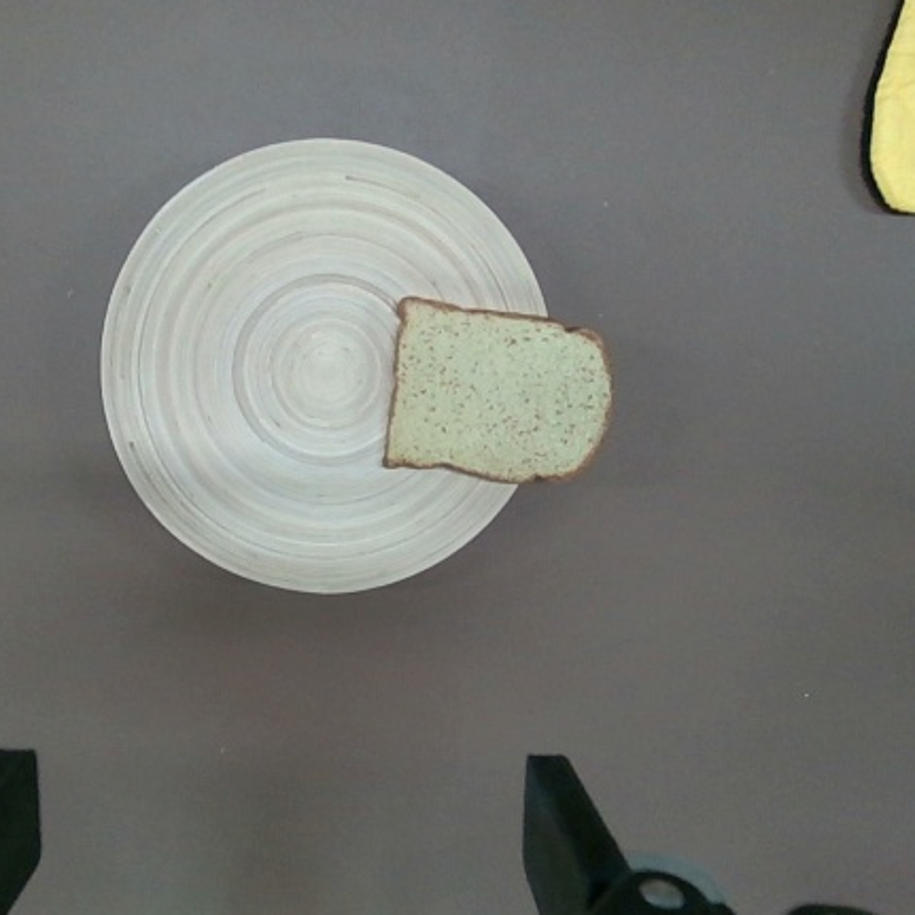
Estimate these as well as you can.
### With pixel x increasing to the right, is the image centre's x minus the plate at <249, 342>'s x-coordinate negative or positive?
positive

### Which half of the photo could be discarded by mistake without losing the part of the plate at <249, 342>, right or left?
right

